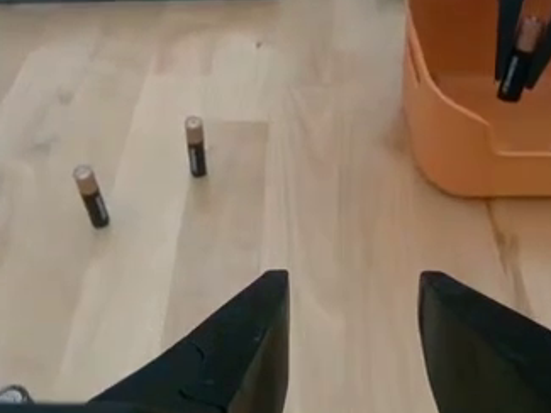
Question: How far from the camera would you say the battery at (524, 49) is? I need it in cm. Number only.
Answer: 29.8

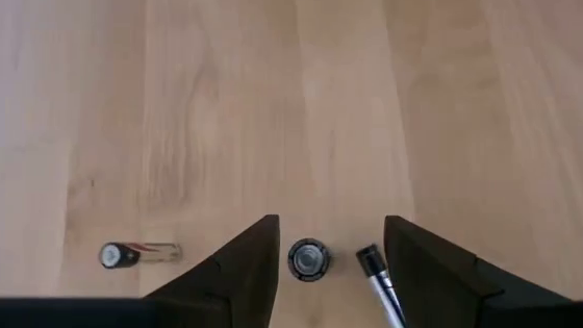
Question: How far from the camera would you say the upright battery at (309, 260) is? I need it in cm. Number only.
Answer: 10.9

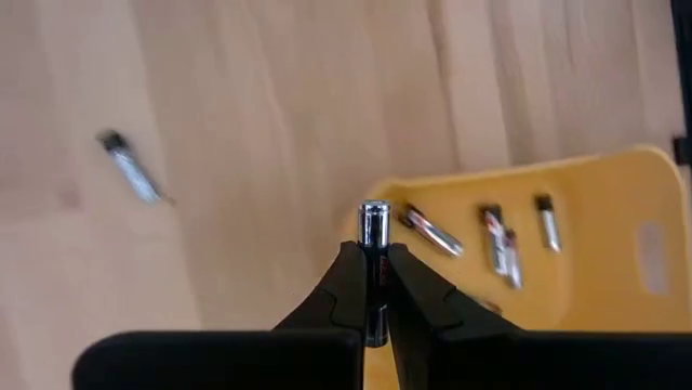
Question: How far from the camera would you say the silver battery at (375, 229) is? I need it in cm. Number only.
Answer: 10.0

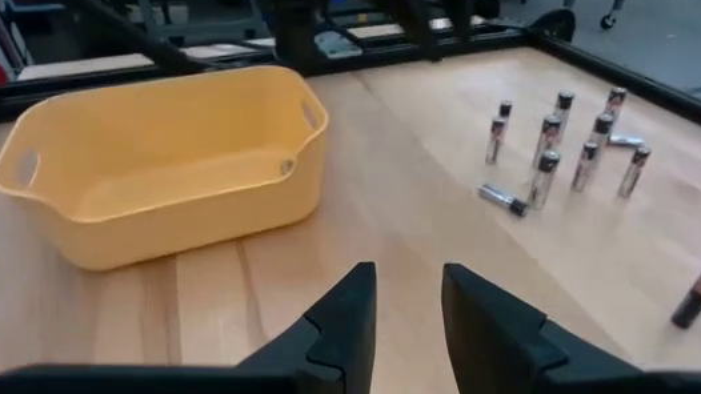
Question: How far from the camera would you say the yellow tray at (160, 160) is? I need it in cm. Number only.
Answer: 39.4

